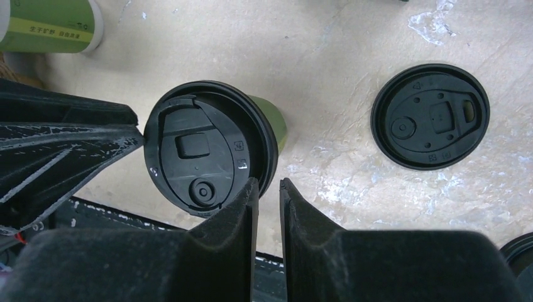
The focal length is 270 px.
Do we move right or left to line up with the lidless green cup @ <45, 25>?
left

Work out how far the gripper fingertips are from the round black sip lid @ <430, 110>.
154 mm

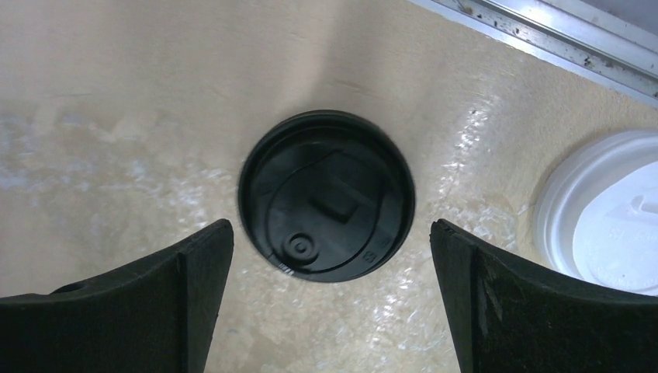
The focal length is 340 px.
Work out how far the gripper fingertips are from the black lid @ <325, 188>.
23 mm

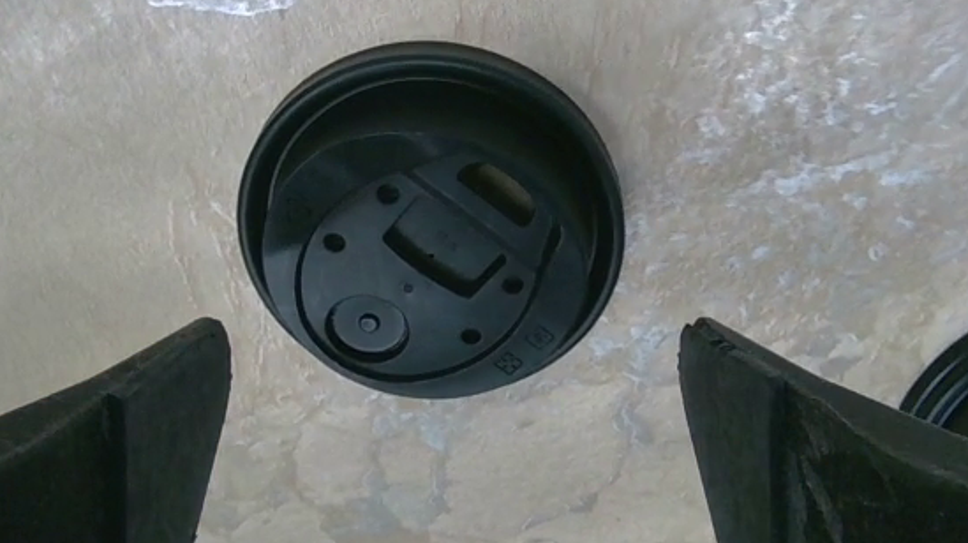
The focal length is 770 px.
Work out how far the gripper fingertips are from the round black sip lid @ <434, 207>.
28 mm

